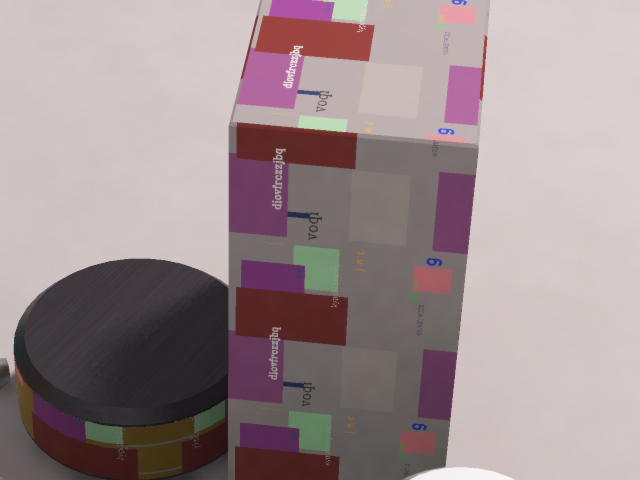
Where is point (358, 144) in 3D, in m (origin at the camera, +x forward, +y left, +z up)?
(0.478, -0.010, 0.024)

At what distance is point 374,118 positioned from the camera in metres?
0.482

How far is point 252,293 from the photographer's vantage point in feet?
1.684

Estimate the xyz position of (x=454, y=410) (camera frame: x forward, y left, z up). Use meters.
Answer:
(0.691, -0.048, -0.061)

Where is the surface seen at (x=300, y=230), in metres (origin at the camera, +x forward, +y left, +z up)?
(0.498, 0.005, 0.002)

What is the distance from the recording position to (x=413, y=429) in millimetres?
539

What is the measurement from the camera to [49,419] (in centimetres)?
64.9

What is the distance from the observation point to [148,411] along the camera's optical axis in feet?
2.093

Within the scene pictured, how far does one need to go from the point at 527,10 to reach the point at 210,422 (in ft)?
1.077

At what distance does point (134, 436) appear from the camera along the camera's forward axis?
0.640 meters

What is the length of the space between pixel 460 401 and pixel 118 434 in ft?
0.426

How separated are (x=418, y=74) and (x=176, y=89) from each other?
0.354m

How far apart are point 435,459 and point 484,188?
26.3cm

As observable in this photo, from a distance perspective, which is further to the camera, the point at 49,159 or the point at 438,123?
the point at 49,159

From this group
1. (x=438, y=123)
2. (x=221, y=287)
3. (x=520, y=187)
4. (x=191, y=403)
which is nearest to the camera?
(x=438, y=123)

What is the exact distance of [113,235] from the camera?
761 millimetres

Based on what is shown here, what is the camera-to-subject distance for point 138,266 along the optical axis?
0.693 metres

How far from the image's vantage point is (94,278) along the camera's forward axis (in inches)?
27.07

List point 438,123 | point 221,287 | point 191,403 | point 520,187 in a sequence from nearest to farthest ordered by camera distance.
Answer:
1. point 438,123
2. point 191,403
3. point 221,287
4. point 520,187

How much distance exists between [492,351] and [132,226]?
15.4 cm

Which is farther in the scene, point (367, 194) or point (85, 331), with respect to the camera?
point (85, 331)

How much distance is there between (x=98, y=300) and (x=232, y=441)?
14.4cm

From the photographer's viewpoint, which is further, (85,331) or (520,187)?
(520,187)
